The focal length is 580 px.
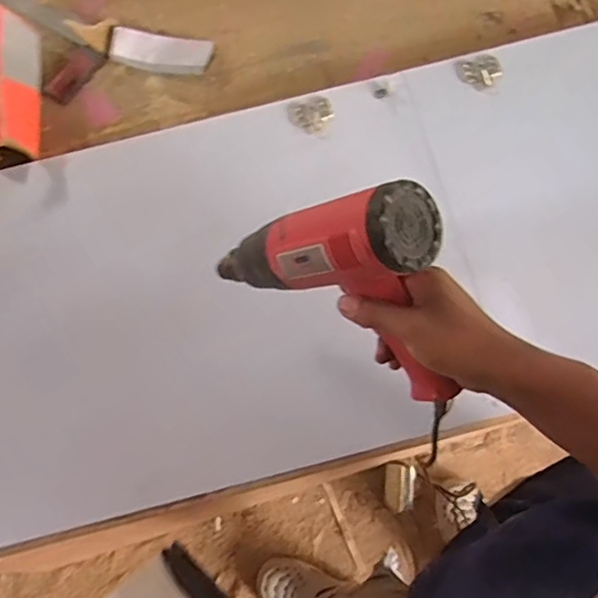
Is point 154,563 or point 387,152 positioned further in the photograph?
point 387,152

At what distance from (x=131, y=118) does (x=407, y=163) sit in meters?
0.397

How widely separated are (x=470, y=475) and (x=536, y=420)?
107.3cm

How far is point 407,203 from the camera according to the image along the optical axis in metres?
0.421

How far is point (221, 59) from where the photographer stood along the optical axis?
85.6 cm

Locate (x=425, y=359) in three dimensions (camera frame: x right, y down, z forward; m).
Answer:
(0.098, 0.046, 0.439)

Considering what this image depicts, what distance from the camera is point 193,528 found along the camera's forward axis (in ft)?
4.855

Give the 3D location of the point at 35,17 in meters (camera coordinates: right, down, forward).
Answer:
(-0.381, -0.414, 0.914)

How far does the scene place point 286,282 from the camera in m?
0.519

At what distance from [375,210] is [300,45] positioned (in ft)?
1.771

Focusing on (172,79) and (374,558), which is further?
(374,558)

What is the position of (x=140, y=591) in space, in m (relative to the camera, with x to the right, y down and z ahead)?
(-0.146, 0.276, 0.578)

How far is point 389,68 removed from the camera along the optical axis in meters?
0.823

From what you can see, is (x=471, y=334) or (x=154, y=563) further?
(x=154, y=563)

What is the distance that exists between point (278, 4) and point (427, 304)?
647 millimetres

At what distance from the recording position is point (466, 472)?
142.7 centimetres

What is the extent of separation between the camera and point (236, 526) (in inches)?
58.50

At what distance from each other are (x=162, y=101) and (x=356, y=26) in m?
0.301

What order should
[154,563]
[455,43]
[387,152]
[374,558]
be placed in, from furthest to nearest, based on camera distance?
1. [374,558]
2. [455,43]
3. [387,152]
4. [154,563]

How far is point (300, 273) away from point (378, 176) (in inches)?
12.09

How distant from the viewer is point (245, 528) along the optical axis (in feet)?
4.864

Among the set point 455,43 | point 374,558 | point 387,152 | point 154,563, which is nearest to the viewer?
point 154,563

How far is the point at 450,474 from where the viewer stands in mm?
1439
